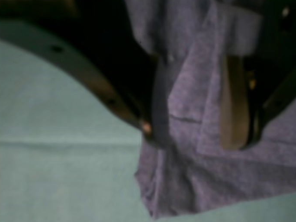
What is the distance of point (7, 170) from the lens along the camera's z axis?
28.7 cm

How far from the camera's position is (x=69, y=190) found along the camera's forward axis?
0.880 feet

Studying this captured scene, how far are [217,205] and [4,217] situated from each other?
242 mm

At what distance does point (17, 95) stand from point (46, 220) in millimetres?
137

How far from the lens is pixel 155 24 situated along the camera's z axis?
0.657 ft

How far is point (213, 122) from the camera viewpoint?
0.170m

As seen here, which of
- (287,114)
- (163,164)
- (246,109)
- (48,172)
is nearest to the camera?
(246,109)

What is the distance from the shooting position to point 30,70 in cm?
26.1

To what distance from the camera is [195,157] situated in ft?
0.671

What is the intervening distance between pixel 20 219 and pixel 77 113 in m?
0.142

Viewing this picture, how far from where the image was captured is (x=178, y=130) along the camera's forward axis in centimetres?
19.4

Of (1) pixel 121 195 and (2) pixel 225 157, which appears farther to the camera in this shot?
(1) pixel 121 195

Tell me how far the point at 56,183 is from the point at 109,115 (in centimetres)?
9.6

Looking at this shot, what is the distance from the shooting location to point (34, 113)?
0.267 m

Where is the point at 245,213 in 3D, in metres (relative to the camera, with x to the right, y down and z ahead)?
(0.094, 0.102, 0.213)

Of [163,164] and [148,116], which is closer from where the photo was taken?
[148,116]

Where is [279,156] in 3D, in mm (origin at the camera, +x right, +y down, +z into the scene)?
(112, 39, 182)
